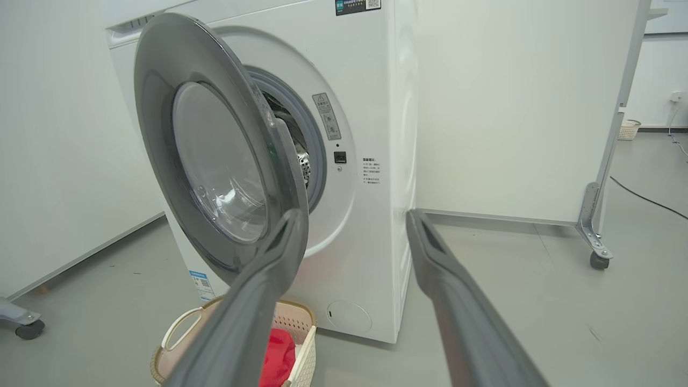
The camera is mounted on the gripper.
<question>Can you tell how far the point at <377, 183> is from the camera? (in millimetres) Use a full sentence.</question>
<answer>The point at <377, 183> sits 437 mm from the camera.</answer>
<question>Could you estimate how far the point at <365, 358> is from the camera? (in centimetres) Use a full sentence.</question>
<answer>Relative to the camera, the point at <365, 358> sits at a depth of 60.2 cm.</answer>
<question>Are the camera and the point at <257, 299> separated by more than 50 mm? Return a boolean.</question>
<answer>True</answer>
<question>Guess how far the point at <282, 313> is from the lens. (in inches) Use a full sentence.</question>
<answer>Seen from the camera, the point at <282, 313> lies at a depth of 23.5 in.</answer>
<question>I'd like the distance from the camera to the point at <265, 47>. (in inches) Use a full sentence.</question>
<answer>Measured from the camera, the point at <265, 47> is 15.8 in away.</answer>
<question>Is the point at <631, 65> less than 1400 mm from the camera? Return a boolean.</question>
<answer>True</answer>
